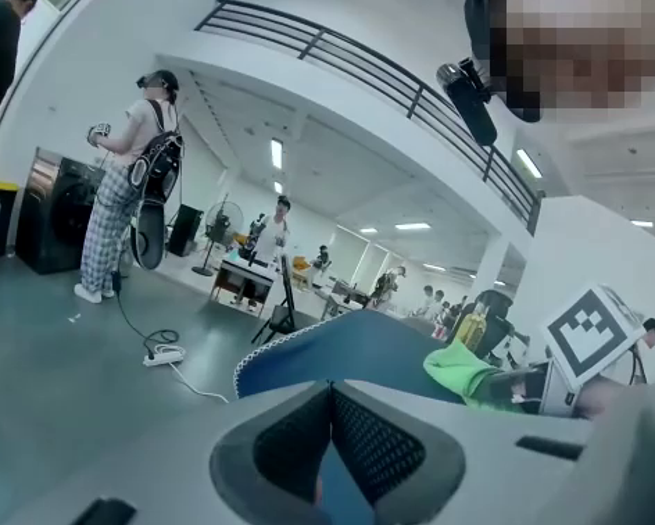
What's the depth of pixel <508, 218> in this frame in cm?
261 cm
Estimate how far from the lens pixel <430, 217> is. Report lengths in cm.
394 cm
ok so pixel <349, 120> and pixel <274, 125>, which one is further away from the camera in this shot
Pixel <274, 125>
What's the z-distance of pixel <343, 138> from the camera in cm?
277 cm
